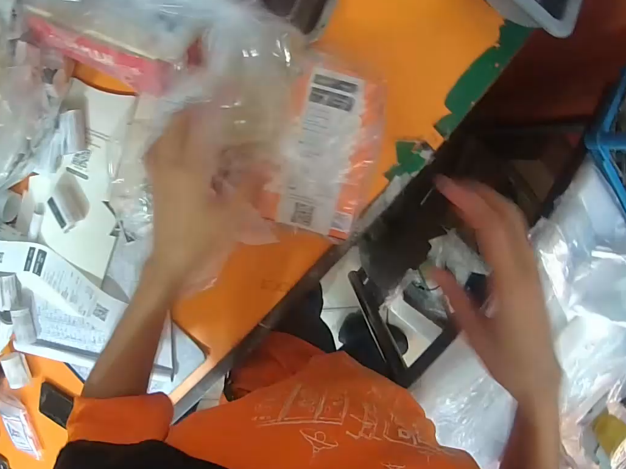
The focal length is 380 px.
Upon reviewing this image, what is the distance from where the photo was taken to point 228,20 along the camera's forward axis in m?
0.269

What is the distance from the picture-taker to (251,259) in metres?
0.452

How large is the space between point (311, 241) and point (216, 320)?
16.4 cm

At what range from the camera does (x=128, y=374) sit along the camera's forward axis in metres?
0.319

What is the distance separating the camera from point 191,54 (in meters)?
0.300

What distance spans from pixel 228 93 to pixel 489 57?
355mm

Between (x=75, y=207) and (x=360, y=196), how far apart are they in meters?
0.366

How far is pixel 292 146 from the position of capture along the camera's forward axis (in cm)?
35.9

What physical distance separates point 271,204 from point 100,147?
0.249m

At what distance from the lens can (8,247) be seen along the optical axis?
39.3 cm

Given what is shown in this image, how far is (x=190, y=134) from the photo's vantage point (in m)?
0.275

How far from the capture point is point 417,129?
0.427 meters

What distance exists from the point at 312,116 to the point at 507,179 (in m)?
0.767

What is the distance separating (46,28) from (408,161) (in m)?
0.427

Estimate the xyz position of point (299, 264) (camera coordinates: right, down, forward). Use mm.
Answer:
(-17, 37, 458)

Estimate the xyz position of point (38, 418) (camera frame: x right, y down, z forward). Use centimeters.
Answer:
(-48.1, 33.5, 47.8)

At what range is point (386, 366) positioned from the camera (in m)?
0.629

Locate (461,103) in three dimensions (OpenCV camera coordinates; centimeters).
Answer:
(19.2, -16.4, 42.7)
